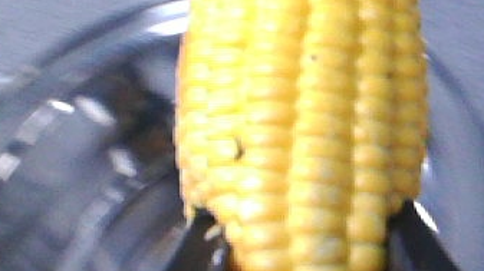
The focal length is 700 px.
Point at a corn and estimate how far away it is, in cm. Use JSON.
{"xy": [300, 113], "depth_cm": 10.4}
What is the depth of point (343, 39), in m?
0.108
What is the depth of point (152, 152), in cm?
36.9
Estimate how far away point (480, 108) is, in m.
0.430
